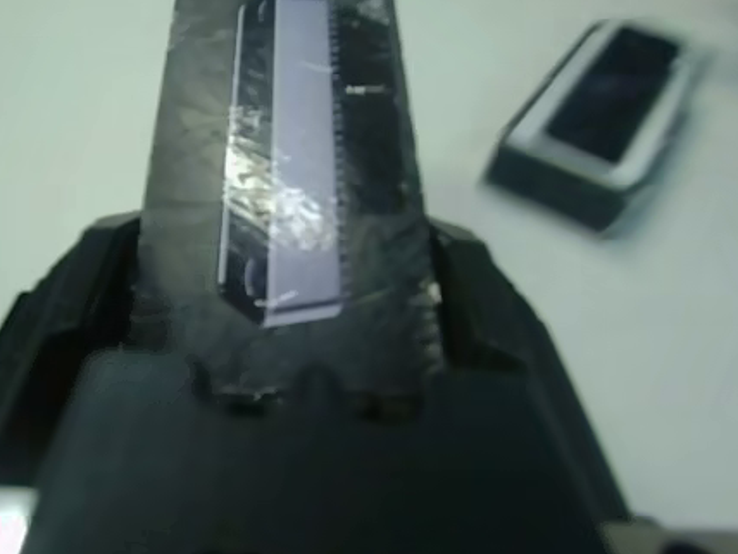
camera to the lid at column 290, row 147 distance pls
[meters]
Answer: 0.102 meters
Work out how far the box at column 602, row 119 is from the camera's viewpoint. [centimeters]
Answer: 20.1 centimeters
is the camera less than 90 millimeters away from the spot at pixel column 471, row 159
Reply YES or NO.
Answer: NO
